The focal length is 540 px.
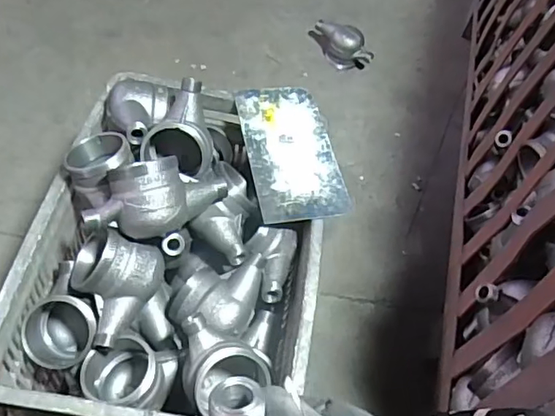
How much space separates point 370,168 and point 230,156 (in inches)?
17.37

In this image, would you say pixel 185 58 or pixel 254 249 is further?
pixel 185 58

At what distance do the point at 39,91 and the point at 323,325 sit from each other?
87.4 centimetres

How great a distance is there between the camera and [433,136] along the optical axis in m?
1.360

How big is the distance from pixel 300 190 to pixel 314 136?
0.108m

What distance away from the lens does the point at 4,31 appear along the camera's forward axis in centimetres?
142.7

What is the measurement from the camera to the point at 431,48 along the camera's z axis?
1.621 meters

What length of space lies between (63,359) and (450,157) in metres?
0.985

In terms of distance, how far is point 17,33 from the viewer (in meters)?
1.416

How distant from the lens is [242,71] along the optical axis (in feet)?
4.640

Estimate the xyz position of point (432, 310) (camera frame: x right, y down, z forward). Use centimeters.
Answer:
(28.8, 19.0, 99.8)

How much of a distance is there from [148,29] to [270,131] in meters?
0.856

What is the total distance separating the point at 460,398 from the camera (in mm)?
716

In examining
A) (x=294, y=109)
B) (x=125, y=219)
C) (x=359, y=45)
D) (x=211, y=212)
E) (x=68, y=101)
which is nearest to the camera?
(x=125, y=219)

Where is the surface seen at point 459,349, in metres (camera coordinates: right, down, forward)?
(0.261, 0.203, 0.770)

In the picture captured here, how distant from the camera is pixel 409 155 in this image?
1293 millimetres

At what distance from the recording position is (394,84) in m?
1.490

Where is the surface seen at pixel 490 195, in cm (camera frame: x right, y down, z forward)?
(36.7, -2.1, 92.6)

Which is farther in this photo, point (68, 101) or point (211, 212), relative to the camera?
point (68, 101)

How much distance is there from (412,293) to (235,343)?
0.511m

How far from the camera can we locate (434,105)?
1.447m

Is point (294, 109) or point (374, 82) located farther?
point (374, 82)

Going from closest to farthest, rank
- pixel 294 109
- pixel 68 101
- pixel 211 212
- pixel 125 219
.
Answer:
pixel 125 219 → pixel 211 212 → pixel 294 109 → pixel 68 101
